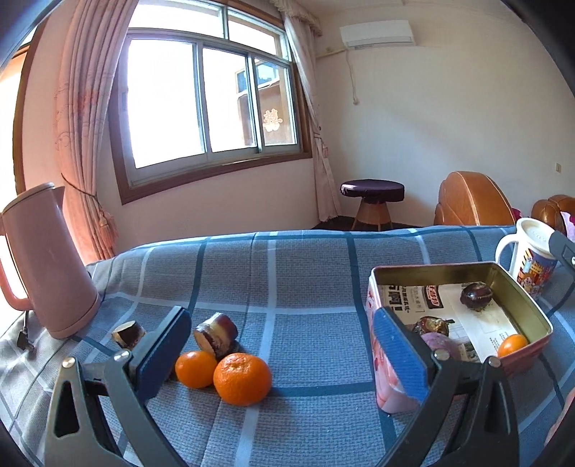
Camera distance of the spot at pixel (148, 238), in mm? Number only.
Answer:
1005
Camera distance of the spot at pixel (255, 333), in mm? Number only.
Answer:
223
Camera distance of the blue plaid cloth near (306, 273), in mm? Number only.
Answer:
275
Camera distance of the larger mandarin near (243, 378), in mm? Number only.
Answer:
140
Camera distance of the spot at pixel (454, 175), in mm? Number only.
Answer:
1078
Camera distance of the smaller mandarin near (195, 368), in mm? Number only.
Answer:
156
